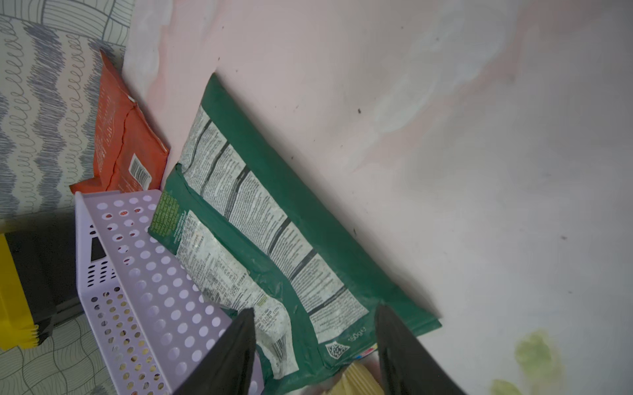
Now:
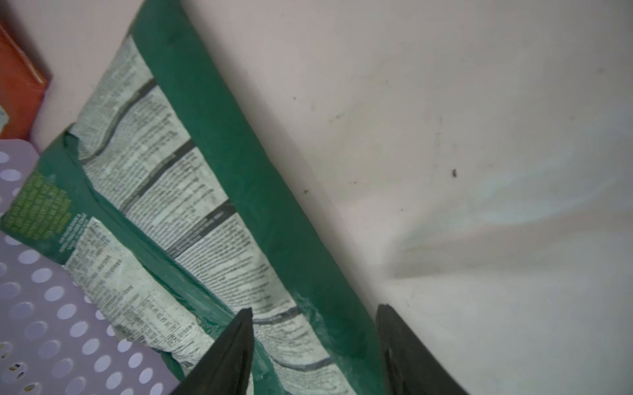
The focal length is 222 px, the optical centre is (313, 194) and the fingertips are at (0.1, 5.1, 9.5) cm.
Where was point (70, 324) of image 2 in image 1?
[179, 290]
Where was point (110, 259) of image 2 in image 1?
[198, 237]
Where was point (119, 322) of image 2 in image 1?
[204, 285]
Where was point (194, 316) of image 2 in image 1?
[245, 267]
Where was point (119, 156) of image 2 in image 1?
[198, 162]
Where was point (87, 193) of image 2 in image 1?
[185, 191]
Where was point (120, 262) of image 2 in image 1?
[203, 238]
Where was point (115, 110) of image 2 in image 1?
[196, 140]
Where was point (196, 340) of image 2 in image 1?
[248, 287]
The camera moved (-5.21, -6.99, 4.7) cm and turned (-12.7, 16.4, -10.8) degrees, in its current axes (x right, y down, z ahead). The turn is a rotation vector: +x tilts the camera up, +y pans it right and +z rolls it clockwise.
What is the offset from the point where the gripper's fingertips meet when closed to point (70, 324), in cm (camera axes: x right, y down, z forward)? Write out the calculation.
Same point in image 1: (179, 290)
Lens distortion: small
With the camera's turn undone = (179, 290) rotated by (12.7, -16.4, 10.8) degrees = (69, 215)
Shift in y = 215 − 324 = -109 px
Pixels from centre = 215 − 194 = 21 px
Depth = (focal length × move down − pixels from centre × move ahead) ÷ shift = (222 × (-6.99) − 21 × 4.7) ÷ (-109) = (-1551.78 − 98.7) ÷ (-109) = -1650.48 ÷ (-109) = 15.1 cm
Right of the camera ≈ -16.6 cm
Down from the camera ≈ 8.3 cm
Offset = (right, down, depth) − fingertips = (-16.6, 8.3, 15.1) − (0.1, 5.1, 9.5) = (-16.7, 3.2, 5.6) cm
Would closing now pinch that exact spot? no
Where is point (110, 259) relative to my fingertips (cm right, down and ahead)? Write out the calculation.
Same point in image 1: (198, 237)
Lens distortion: small
With the camera's turn undone = (198, 237) rotated by (12.7, -16.4, 10.8) degrees = (99, 157)
Shift in y = 157 − 259 = -102 px
Pixels from centre = 157 − 194 = -37 px
Depth = (focal length × move down − pixels from centre × move ahead) ÷ shift = (222 × (-6.99) − (-37) × 4.7) ÷ (-102) = (-1551.78 − (-173.9)) ÷ (-102) = -1377.88 ÷ (-102) = 13.5 cm
Right of the camera ≈ -12.4 cm
Down from the camera ≈ 3.7 cm
Offset = (right, down, depth) − fingertips = (-12.4, 3.7, 13.5) − (0.1, 5.1, 9.5) = (-12.5, -1.4, 4.0) cm
Would closing now pinch that exact spot? no
